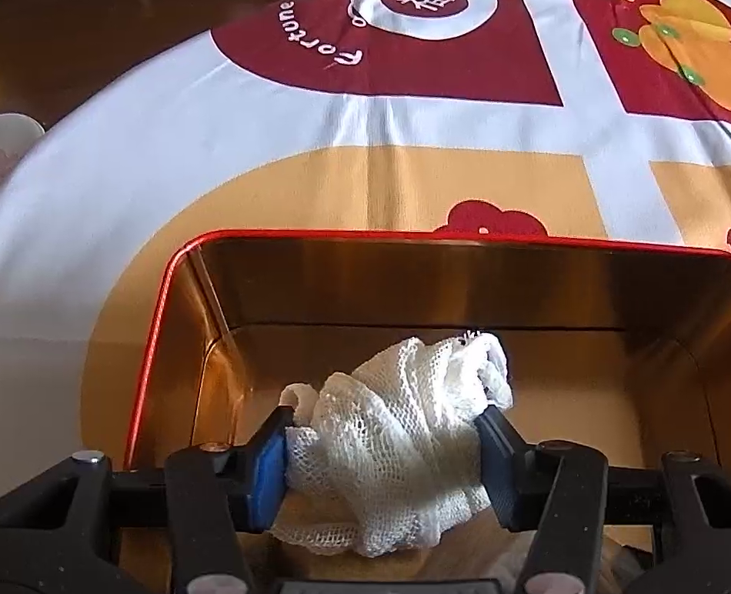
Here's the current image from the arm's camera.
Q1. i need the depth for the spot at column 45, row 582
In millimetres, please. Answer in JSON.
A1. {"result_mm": 57}

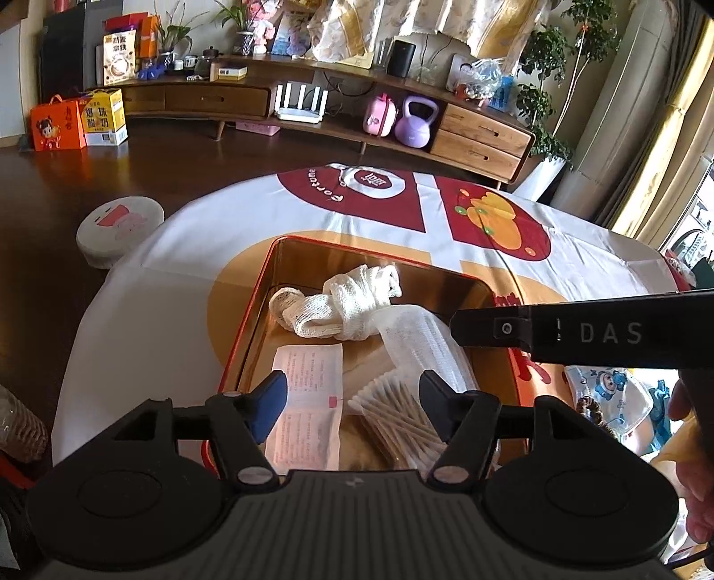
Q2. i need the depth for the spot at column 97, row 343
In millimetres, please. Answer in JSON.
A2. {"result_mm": 214}

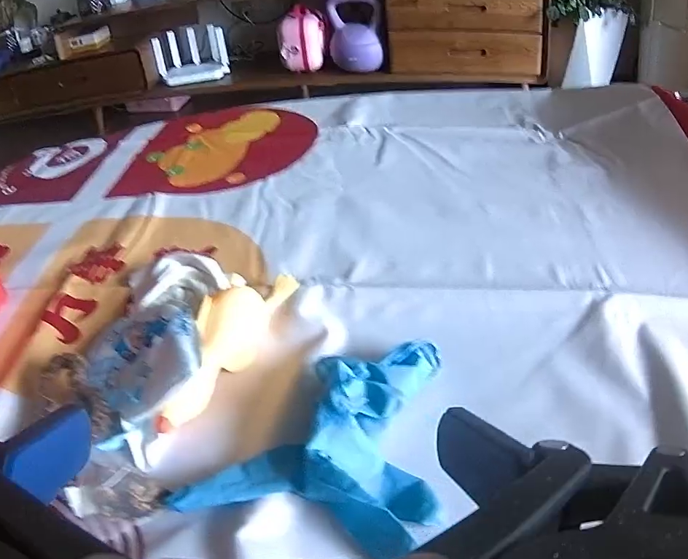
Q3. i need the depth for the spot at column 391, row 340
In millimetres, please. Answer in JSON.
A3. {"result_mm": 345}

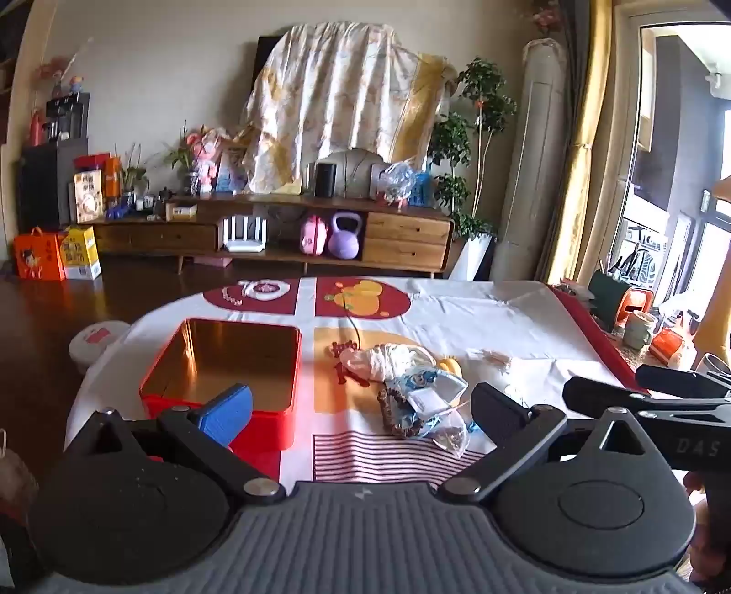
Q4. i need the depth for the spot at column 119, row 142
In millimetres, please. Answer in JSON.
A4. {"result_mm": 1714}

